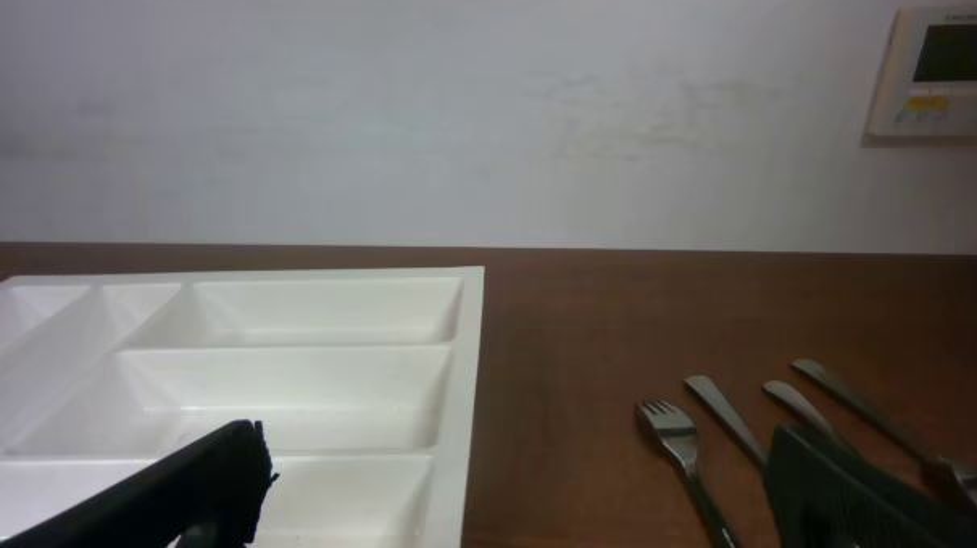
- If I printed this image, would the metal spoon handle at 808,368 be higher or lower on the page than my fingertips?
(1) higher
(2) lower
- 1
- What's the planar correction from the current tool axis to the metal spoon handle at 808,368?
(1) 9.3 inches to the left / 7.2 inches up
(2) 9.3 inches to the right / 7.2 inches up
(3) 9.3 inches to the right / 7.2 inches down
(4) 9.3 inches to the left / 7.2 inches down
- 3
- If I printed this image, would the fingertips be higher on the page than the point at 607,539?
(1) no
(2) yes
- 2
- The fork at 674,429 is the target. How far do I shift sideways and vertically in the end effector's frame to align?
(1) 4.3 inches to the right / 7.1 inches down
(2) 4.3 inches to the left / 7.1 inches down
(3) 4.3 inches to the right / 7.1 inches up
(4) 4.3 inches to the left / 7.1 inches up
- 1
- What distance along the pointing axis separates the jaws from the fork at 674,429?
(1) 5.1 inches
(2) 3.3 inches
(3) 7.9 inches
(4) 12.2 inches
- 3
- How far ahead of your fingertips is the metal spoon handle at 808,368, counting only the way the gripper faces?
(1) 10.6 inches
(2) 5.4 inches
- 1
